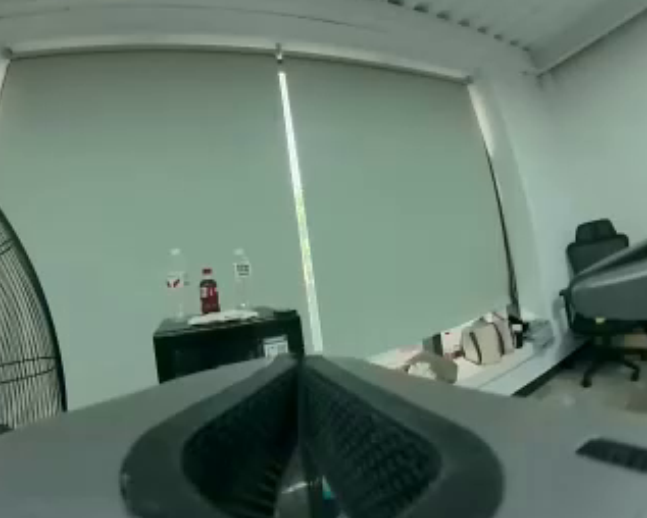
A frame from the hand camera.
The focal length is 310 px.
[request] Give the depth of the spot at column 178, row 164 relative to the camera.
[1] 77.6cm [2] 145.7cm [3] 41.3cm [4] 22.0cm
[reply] [2]
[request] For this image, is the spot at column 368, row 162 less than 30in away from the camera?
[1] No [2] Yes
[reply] [1]
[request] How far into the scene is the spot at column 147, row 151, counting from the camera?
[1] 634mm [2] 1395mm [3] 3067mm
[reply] [2]
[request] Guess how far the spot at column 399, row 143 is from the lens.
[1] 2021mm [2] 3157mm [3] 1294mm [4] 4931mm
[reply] [1]
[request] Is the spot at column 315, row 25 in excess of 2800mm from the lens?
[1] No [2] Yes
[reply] [1]
